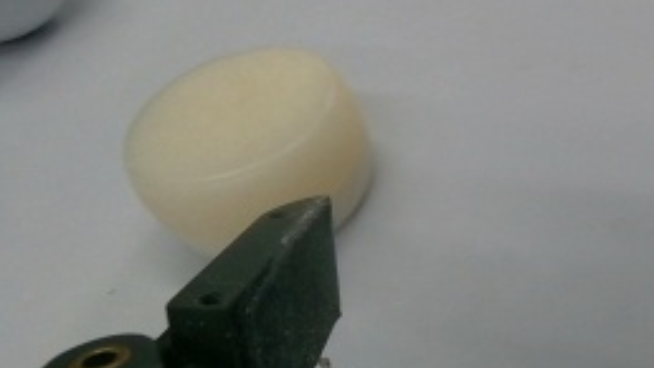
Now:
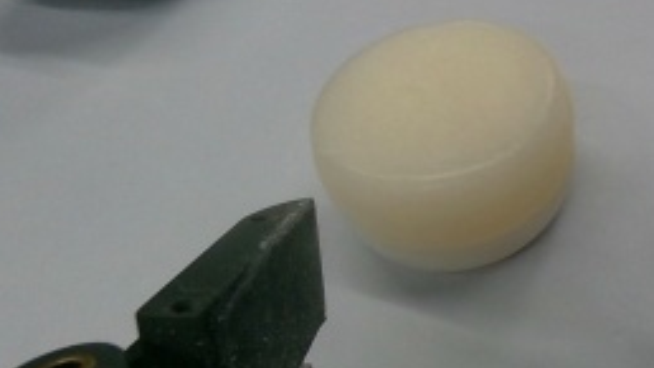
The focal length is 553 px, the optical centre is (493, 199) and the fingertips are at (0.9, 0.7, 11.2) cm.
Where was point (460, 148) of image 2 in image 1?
[243, 151]
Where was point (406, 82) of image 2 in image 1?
[207, 101]
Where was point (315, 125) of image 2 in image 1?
[127, 144]
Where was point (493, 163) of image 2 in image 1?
[270, 162]
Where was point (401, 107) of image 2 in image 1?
[200, 122]
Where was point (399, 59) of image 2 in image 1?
[204, 82]
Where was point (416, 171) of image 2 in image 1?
[205, 172]
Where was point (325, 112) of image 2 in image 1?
[137, 132]
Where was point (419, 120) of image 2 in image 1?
[213, 131]
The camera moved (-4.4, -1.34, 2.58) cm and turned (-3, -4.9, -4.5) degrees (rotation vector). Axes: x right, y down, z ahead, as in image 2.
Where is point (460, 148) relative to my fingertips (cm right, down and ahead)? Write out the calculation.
Match in image 1: (243, 151)
Lens distortion: small
Without the rotation = (243, 151) rotated by (3, 4.9, 4.5) degrees = (302, 107)
Parallax in x = 302 - 460 = -158 px
Pixels from centre = 302 - 493 = -191 px
Depth = (focal length × move right - pixels from centre × move ahead) / parallax = (553 × (-4.4) - (-191) × 2.58) / (-158) = (-2433.2 - (-492.78)) / (-158) = -1940.42 / (-158) = 12.3 cm
Right of the camera = (x - centre x) × depth / focal length = (460 - 493) × 12.3 / 553 = -0.7 cm
Down from the camera = (y - centre y) × depth / focal length = (148 - 199) × 12.3 / 553 = -1.1 cm
Offset = (right, down, depth) - fingertips = (-0.7, -1.1, 12.3) - (0.9, 0.7, 11.2) = (-1.6, -1.8, 1.1) cm
Between the fingers? no
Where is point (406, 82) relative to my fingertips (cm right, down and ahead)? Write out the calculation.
Match in image 1: (207, 101)
Lens distortion: small
Without the rotation = (207, 101) rotated by (3, 4.9, 4.5) degrees = (271, 55)
Parallax in x = 271 - 406 = -135 px
Pixels from centre = 271 - 493 = -222 px
Depth = (focal length × move right - pixels from centre × move ahead) / parallax = (553 × (-4.4) - (-222) × 2.58) / (-135) = (-2433.2 - (-572.76)) / (-135) = -1860.44 / (-135) = 13.8 cm
Right of the camera = (x - centre x) × depth / focal length = (406 - 493) × 13.8 / 553 = -2.2 cm
Down from the camera = (y - centre y) × depth / focal length = (82 - 199) × 13.8 / 553 = -2.9 cm
Offset = (right, down, depth) - fingertips = (-2.2, -2.9, 13.8) - (0.9, 0.7, 11.2) = (-3.1, -3.6, 2.6) cm
Between the fingers? no
